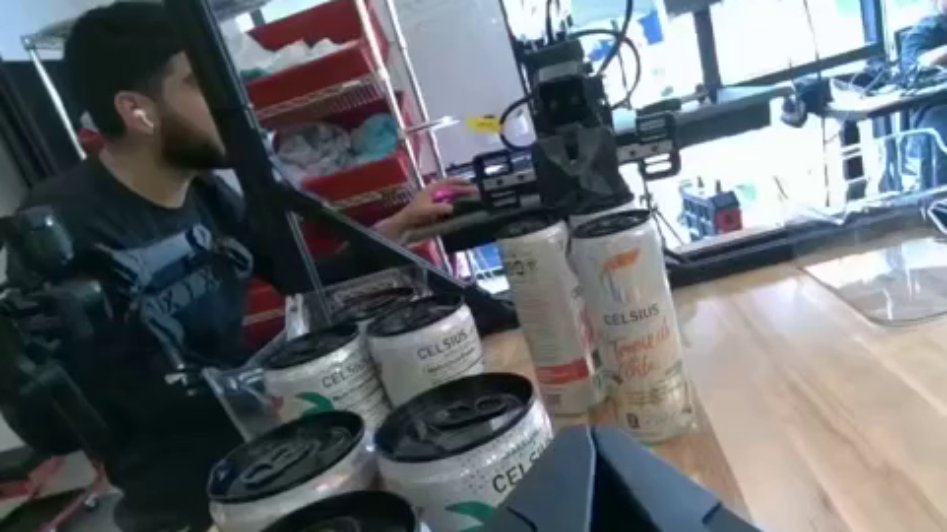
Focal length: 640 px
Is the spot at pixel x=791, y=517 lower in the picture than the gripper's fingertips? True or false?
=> true
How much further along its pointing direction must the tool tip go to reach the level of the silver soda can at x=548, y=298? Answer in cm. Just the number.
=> 37.5
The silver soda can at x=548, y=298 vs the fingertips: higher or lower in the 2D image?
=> higher
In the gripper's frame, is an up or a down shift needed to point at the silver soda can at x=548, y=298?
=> down
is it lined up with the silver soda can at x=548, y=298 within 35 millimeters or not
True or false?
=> false
